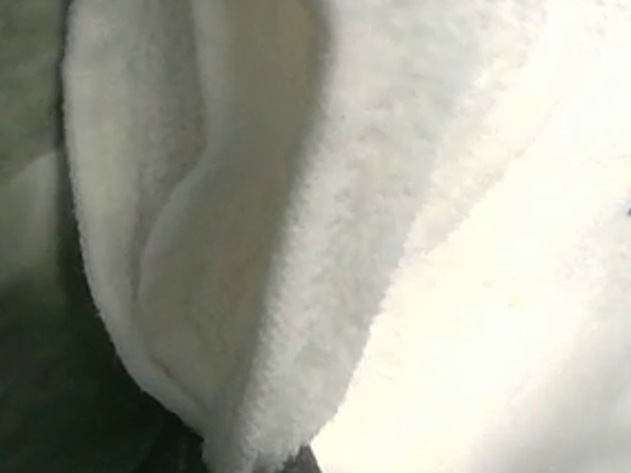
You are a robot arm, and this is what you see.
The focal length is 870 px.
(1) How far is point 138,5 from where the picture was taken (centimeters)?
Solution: 10.8cm.
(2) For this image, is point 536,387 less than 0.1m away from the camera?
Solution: Nope.
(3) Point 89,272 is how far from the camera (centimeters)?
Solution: 11.9cm.
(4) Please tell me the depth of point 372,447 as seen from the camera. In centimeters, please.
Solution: 18.9cm.
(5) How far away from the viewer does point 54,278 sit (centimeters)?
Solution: 11.6cm.
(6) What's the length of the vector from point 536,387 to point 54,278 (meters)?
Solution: 0.157m.
